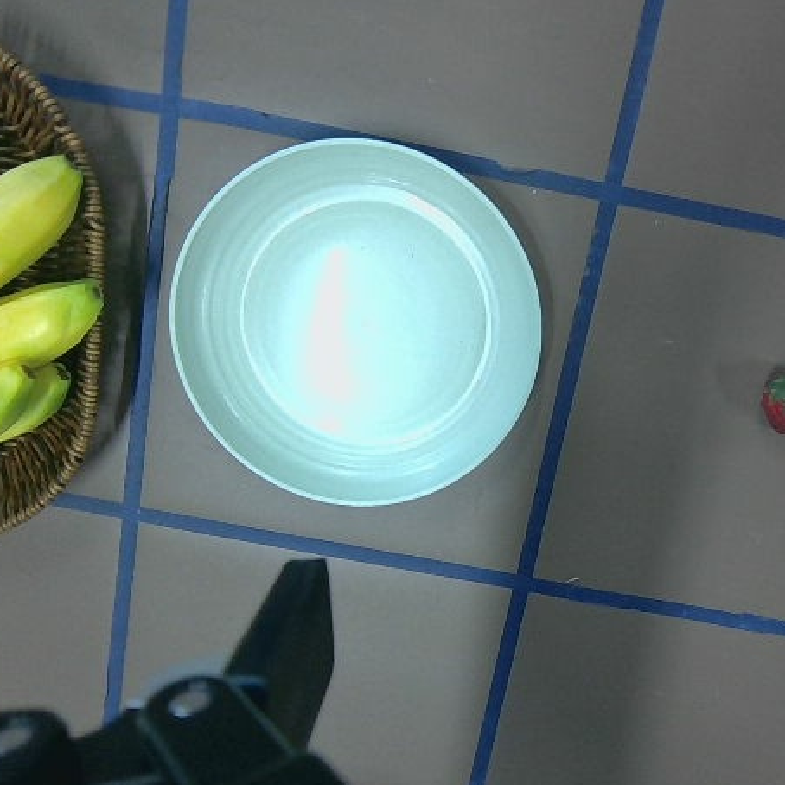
Prompt: From the camera's view, to reach the wicker basket at (2, 109), which way must the plate at (355, 312) travel horizontally?
Response: left

Prompt: Relative to the photo, should the plate at (355, 312) be pushed down or up so it arrives at the wicker basket at (2, 109)?
Response: up

Prompt: Based on the image, is the plate at (355, 312) less than 3.2 inches across? Answer yes or no.
Response: no

